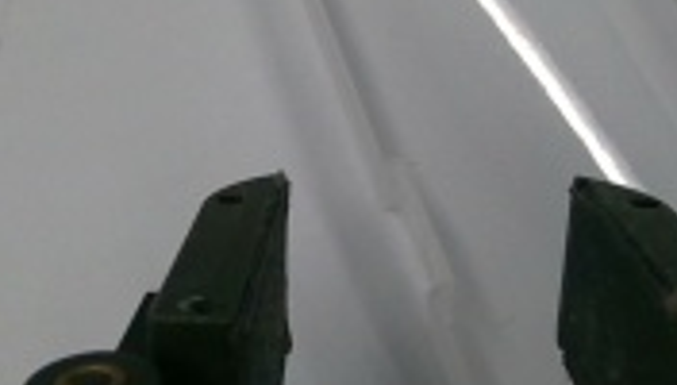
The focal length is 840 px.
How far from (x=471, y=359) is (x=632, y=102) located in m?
0.06

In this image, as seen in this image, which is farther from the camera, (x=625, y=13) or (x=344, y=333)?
(x=625, y=13)

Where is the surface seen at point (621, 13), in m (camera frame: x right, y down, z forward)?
(0.056, -0.035, 0.164)

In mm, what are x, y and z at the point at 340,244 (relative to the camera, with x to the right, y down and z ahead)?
(0, 9, 149)

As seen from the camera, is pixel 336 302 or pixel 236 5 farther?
pixel 236 5

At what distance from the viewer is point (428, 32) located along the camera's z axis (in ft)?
0.54

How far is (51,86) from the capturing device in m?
0.16

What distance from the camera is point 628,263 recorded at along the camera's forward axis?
8.2 cm

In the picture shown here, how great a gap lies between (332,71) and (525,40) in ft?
0.12

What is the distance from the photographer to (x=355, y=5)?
16.7cm

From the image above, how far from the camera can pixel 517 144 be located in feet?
0.51

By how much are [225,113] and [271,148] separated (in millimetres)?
12

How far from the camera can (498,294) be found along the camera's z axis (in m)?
0.14

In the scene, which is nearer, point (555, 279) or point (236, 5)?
point (555, 279)

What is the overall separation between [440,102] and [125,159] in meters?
0.06

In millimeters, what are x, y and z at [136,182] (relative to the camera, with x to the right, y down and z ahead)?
(-37, -2, 155)

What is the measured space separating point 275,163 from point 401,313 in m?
0.04

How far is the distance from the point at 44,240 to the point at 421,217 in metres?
0.07

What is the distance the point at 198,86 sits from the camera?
6.38 inches

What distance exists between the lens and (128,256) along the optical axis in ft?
0.49

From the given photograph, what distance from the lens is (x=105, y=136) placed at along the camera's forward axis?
159mm
